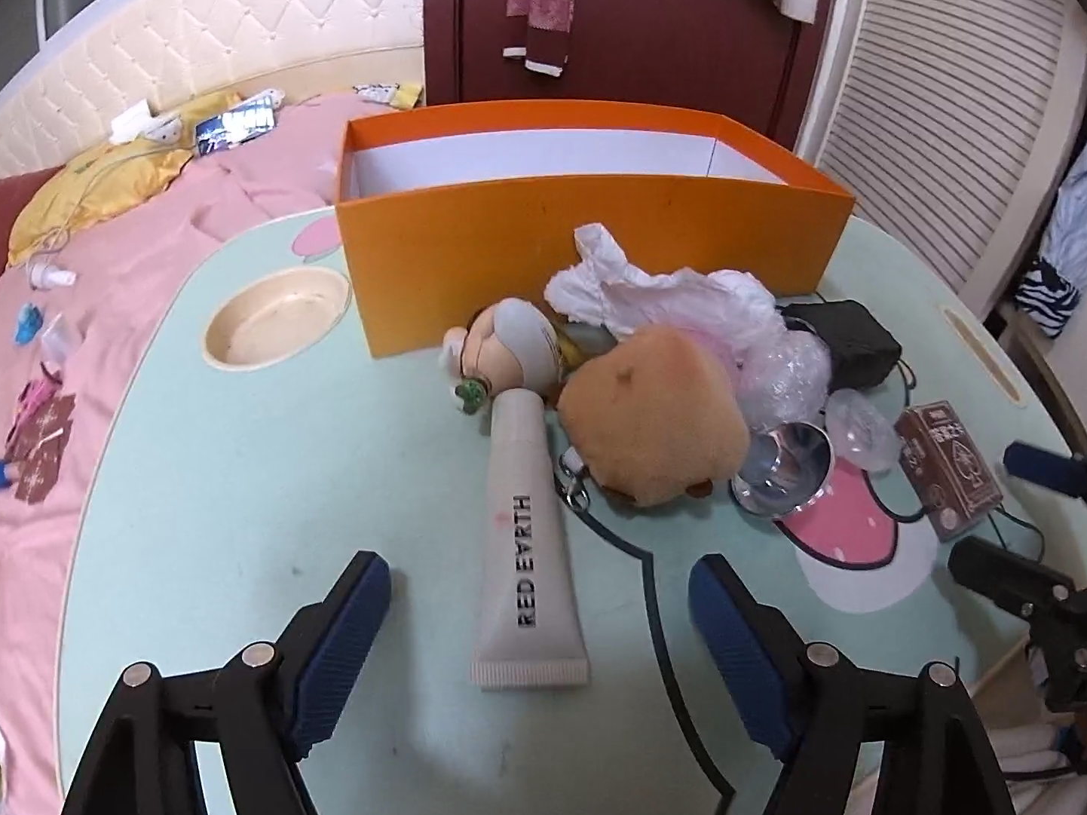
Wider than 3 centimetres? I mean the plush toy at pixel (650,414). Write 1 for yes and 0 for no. 1
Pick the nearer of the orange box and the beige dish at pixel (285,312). orange box
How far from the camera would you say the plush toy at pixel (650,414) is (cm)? 13.1
